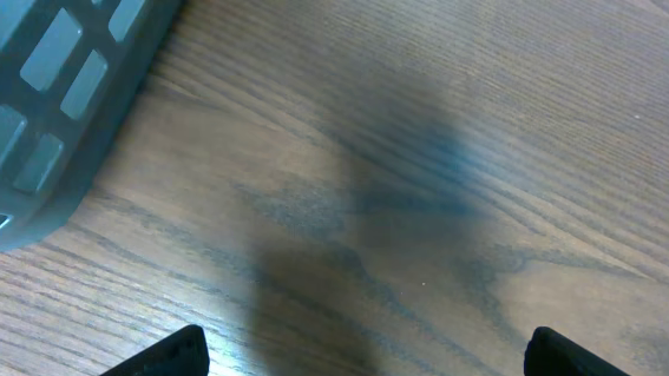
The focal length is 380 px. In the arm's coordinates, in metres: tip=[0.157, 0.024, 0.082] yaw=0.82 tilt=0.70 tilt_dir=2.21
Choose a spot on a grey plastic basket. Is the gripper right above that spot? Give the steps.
Grey plastic basket: pixel (69, 47)
Where the gripper would land: (332, 326)
Offset right in the image ~ -0.098 m
Offset up in the image ~ 0.096 m
Image right, in the arm's axes = (cos(yaw), sin(yaw)) = (cos(0.82), sin(0.82)) = (0.682, 0.731)
Image up, in the arm's axes = (-sin(yaw), cos(yaw)) = (-0.731, 0.682)
Move = offset right * image right + offset up * image up = -0.098 * (0.682, 0.731) + 0.096 * (-0.731, 0.682) = (-0.137, -0.006) m
Target = tip + move = (0.157, 0.024) + (-0.137, -0.006) = (0.020, 0.018) m
Distance to move = sqrt((-0.137)**2 + (-0.006)**2) = 0.137 m
Lined up (within 0.02 m)? 0.137 >= 0.02, so no
